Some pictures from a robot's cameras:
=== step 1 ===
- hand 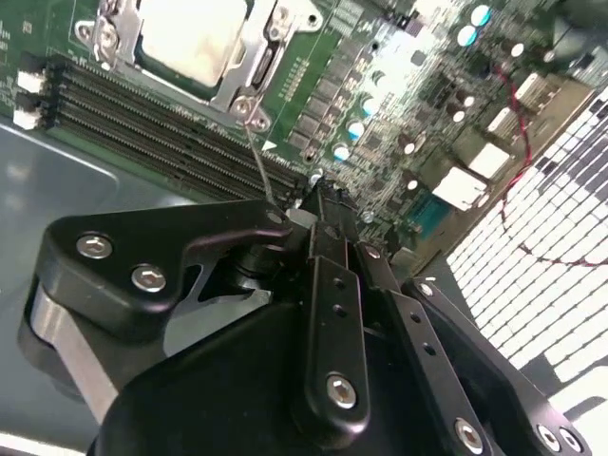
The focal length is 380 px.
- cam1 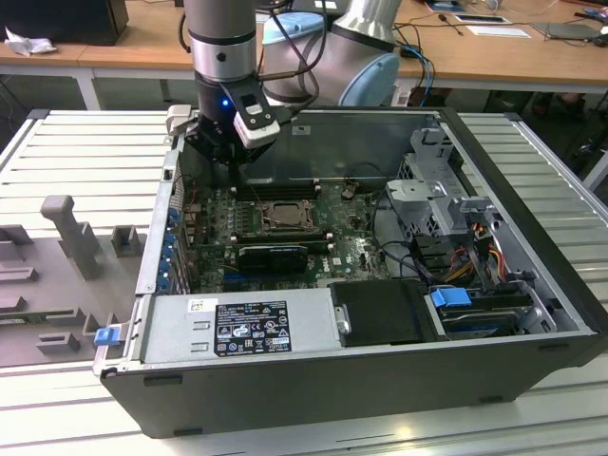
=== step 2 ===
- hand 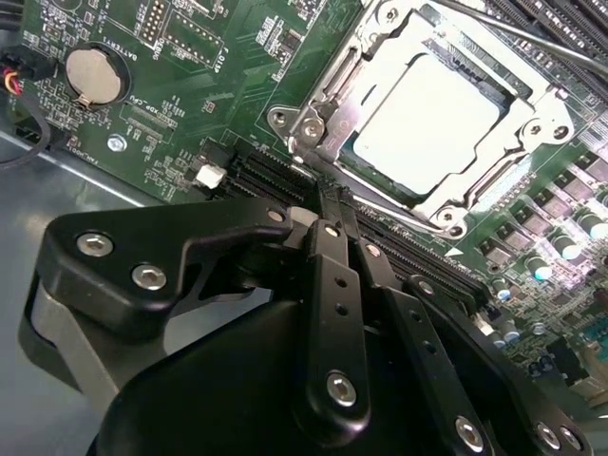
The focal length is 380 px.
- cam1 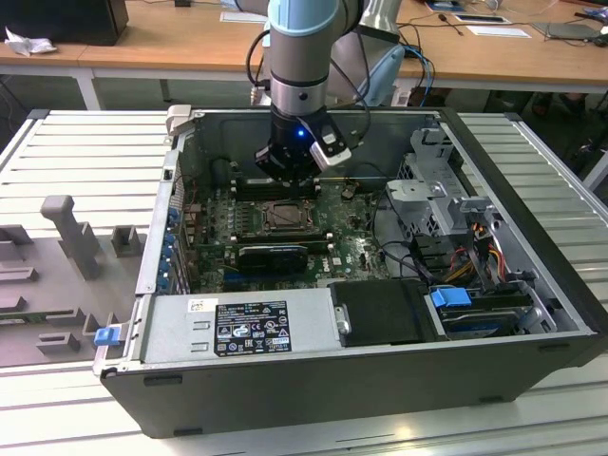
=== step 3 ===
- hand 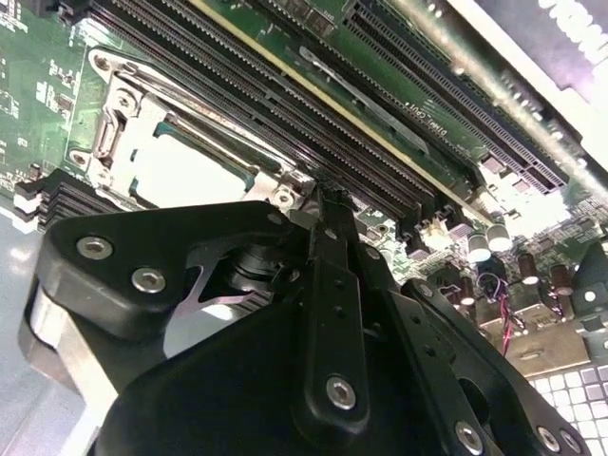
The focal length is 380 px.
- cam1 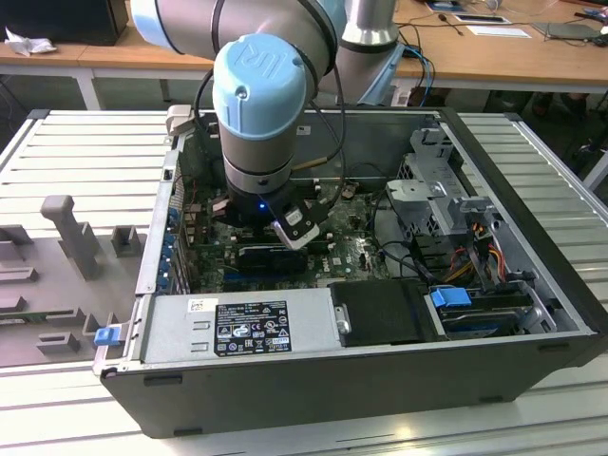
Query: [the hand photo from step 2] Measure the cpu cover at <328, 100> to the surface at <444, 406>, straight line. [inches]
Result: They're about 4.2 inches apart.
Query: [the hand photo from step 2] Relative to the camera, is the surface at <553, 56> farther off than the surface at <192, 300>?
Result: Yes.
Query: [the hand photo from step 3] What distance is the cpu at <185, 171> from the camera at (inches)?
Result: Roughly 6.0 inches.
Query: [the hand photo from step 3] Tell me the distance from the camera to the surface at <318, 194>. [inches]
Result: 5.7 inches or so.
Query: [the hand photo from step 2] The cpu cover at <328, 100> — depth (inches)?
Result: Estimated at 5.4 inches.
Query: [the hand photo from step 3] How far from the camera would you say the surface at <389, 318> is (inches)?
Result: The surface at <389, 318> sits about 3.6 inches away.
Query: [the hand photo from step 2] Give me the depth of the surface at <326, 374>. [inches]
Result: Around 2.5 inches.
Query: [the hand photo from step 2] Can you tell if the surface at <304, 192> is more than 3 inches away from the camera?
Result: Yes.
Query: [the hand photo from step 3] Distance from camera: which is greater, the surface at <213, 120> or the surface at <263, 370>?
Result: The surface at <213, 120>, it's more distant.
